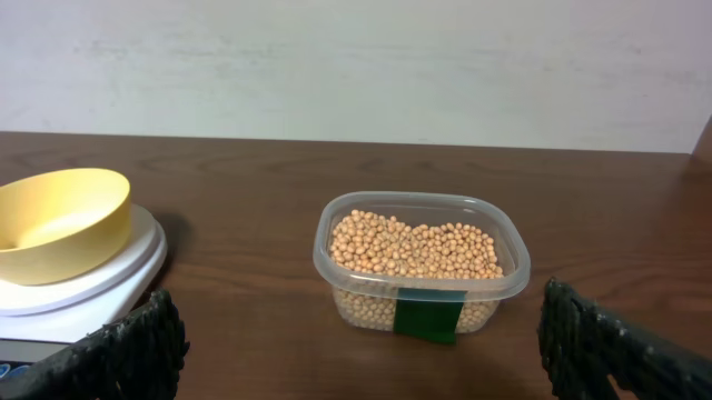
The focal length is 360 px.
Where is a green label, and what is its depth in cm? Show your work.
Location: (426, 318)
Endpoints: (396, 304), (458, 318)
Apparent size = sqrt((458 - 396)**2 + (318 - 304)**2) = 64 px
Real size ~ 4.9 cm
Depth = focal length * real size / apparent size = 360 * 4.9 / 64 = 27.6 cm
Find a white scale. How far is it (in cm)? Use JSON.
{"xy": [52, 312], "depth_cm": 27.6}
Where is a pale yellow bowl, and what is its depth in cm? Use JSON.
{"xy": [65, 207], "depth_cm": 33.3}
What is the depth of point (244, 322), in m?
0.301
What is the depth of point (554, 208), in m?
0.463
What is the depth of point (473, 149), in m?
0.613
